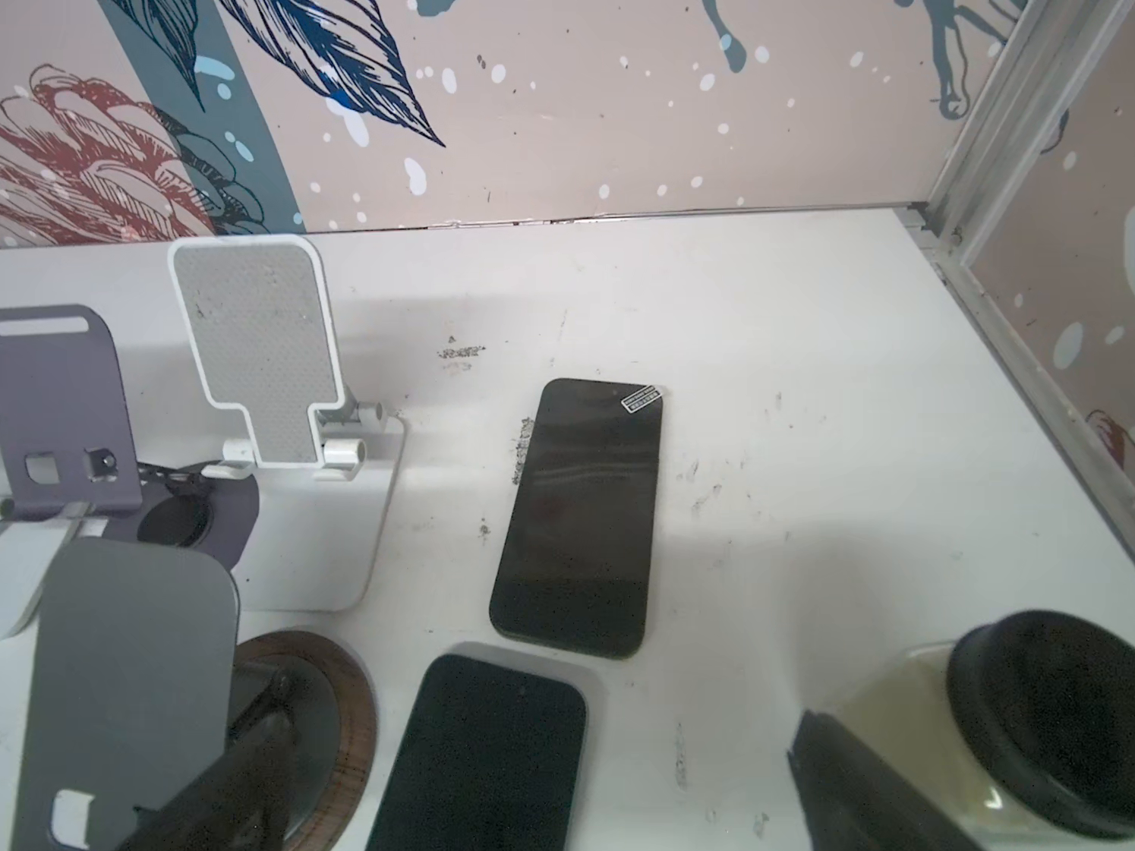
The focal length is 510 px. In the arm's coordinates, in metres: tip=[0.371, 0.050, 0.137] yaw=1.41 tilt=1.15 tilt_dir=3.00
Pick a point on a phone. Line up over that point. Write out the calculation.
Phone: at (569, 593)
Spot straight below the gripper: (559, 817)
Offset right in the picture ≈ 0.005 m
Offset up in the picture ≈ 0.081 m
Picture right, in the arm's axes = (cos(yaw), sin(yaw)) = (cos(1.41), sin(1.41)) = (0.160, 0.987)
Picture up, in the arm's axes = (-sin(yaw), cos(yaw)) = (-0.987, 0.160)
Move = offset right · picture right + offset up · picture up = 0.005 · (0.160, 0.987) + 0.081 · (-0.987, 0.160) = (-0.079, 0.018) m
Target = tip + move = (0.371, 0.050) + (-0.079, 0.018) = (0.292, 0.068) m
Length of the move = √((-0.079)² + 0.018²) = 0.081 m
Lined up before moving (within 0.02 m)? 0.081 ≥ 0.02, so no
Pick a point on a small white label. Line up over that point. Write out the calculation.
Small white label: at (645, 393)
Spot straight below the gripper: (559, 817)
Offset right in the picture ≈ 0.051 m
Offset up in the picture ≈ 0.193 m
Picture right, in the arm's axes = (cos(yaw), sin(yaw)) = (cos(1.41), sin(1.41)) = (0.160, 0.987)
Picture up, in the arm's axes = (-sin(yaw), cos(yaw)) = (-0.987, 0.160)
Move = offset right · picture right + offset up · picture up = 0.051 · (0.160, 0.987) + 0.193 · (-0.987, 0.160) = (-0.182, 0.081) m
Target = tip + move = (0.371, 0.050) + (-0.182, 0.081) = (0.189, 0.131) m
Length of the move = √((-0.182)² + 0.081²) = 0.199 m
Lined up before moving (within 0.02 m)? 0.199 ≥ 0.02, so no
